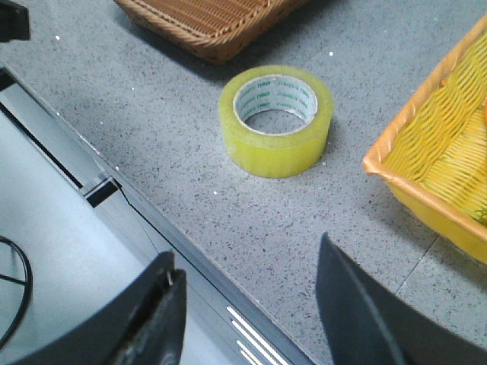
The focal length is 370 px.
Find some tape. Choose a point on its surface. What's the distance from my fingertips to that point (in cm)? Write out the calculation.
Where the fingertips would meet: pixel (250, 276), depth ~ 11.7 cm
Tape: pixel (291, 90), depth ~ 39.4 cm
Forward = object depth - fingertip depth = 39.4 - 11.7 = 27.7 cm
Right of the fingertips ~ 5.0 cm
Down from the fingertips ~ -11.9 cm
Total distance = sqrt(forward**2 + right**2 + down**2) = sqrt(27.7**2 + 5.0**2 + (-11.9)**2) = 30.6 cm
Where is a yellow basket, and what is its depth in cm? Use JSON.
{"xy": [428, 155], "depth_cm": 34.5}
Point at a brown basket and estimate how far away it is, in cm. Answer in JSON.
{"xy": [198, 23], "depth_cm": 49.8}
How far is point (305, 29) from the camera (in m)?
0.501
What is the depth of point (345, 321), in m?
0.089
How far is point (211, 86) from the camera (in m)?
0.450
